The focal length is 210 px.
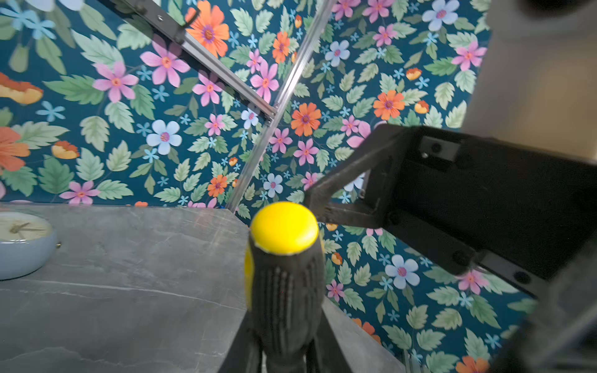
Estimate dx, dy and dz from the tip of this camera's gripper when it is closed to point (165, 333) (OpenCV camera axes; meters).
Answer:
(-0.175, 0.146, 0.209)

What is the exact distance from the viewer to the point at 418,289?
22.29 inches

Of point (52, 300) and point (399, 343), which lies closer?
point (52, 300)

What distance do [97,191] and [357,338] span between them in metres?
0.70

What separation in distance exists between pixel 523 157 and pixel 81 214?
0.61m

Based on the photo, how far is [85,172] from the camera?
0.45 m

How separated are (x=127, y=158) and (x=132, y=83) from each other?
0.16m

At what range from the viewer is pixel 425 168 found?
0.12m

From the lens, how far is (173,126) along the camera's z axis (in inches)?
21.80

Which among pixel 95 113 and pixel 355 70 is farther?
pixel 355 70

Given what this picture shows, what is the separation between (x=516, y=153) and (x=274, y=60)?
2.401ft

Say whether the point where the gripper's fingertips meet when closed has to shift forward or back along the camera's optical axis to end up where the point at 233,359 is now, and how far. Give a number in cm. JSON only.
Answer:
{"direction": "back", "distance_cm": 3.9}

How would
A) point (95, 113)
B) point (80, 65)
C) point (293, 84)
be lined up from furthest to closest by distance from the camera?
1. point (293, 84)
2. point (95, 113)
3. point (80, 65)

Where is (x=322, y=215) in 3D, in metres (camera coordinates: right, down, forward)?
(0.024, 0.017, 0.139)

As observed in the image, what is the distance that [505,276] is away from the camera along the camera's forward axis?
89 mm

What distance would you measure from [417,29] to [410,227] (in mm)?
717

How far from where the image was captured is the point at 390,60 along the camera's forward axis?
0.63 m

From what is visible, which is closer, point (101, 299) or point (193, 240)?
point (101, 299)

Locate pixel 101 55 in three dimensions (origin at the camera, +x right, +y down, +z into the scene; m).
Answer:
(-0.347, -0.235, 0.390)

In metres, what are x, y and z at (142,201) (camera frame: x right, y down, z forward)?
(-0.397, 0.032, 0.573)

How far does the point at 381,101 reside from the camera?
633 millimetres

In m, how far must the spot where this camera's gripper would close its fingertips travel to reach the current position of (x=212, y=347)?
0.31

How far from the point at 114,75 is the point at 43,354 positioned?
0.43m

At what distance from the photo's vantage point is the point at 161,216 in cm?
55.8

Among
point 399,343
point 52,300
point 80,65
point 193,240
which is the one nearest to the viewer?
point 52,300

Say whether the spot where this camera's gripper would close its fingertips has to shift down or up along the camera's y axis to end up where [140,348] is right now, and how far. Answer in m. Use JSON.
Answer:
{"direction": "down", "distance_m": 0.143}

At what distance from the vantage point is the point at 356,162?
5.45 inches
